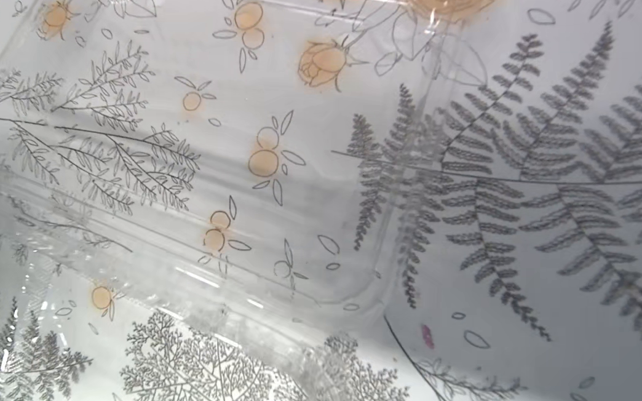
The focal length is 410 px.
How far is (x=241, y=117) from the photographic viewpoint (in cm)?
17.4

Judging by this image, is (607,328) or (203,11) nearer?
(607,328)

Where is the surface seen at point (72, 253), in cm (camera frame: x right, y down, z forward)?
(-11.8, 2.4, 17.6)

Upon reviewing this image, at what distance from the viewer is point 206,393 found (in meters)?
0.166

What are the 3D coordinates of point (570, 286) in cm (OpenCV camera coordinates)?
(8.1, 2.7, 16.0)

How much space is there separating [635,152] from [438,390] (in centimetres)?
9.8

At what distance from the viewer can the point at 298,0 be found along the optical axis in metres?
0.176

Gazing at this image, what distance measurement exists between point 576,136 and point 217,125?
0.426ft

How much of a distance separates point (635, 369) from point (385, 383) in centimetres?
7.6

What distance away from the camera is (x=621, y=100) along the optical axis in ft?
0.537

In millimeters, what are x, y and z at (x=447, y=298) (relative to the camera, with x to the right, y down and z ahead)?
(43, 33, 163)

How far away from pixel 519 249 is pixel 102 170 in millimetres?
172

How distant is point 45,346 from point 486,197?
0.199 m

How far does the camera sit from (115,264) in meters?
0.174

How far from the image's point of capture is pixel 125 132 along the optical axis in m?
0.178

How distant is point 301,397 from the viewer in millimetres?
164

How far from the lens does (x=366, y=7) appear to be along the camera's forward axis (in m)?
0.173

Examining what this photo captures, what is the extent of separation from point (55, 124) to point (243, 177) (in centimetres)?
10.2

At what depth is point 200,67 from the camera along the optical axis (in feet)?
0.582
